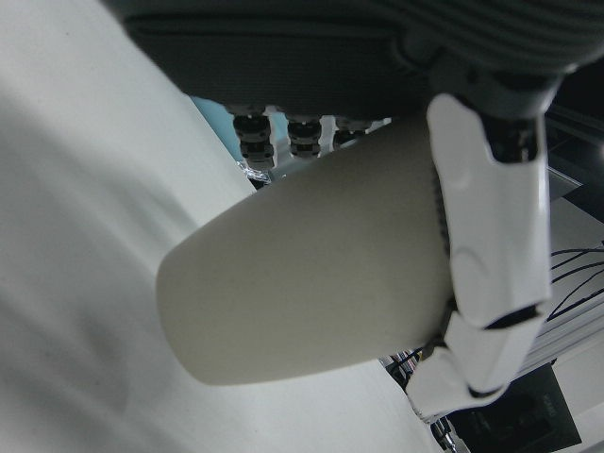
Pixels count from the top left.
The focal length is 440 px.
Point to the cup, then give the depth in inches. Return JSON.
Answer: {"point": [302, 274], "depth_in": 4.4}
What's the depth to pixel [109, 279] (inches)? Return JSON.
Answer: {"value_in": 6.9}
